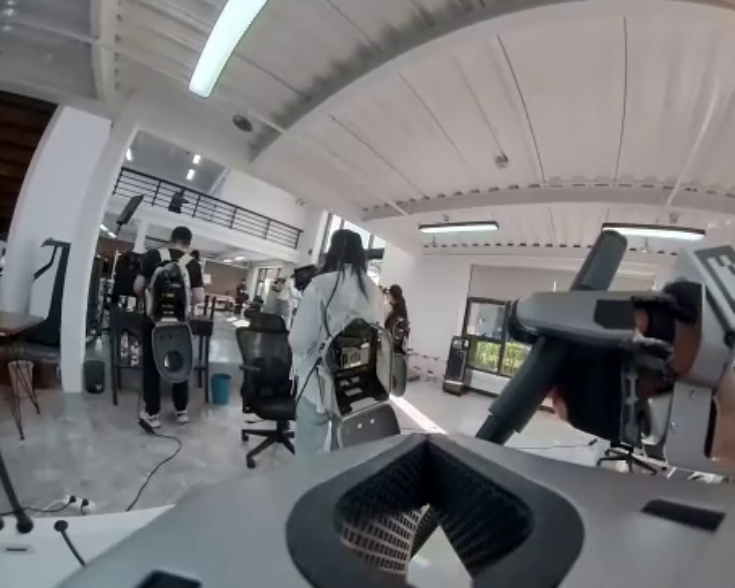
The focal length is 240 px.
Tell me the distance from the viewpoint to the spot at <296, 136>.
About 86.3 inches.
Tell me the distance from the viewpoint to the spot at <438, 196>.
About 125.3 inches.
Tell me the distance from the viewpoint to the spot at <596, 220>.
About 92.0 inches.
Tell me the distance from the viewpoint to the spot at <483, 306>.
About 176.3 inches.
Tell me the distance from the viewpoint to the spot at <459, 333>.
About 182.8 inches.
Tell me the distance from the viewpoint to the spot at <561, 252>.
About 137.1 inches.
